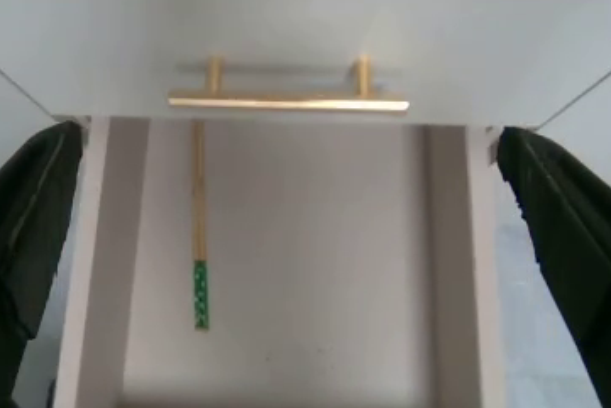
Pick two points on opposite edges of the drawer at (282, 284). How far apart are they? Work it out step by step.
Physical size ~ 35.4 cm
Opposite edges: (70, 281), (495, 288)
Apparent size = sqrt((495 - 70)**2 + (288 - 281)**2) = 425 px
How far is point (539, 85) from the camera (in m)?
0.357
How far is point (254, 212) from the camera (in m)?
0.620
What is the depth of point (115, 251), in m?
0.537
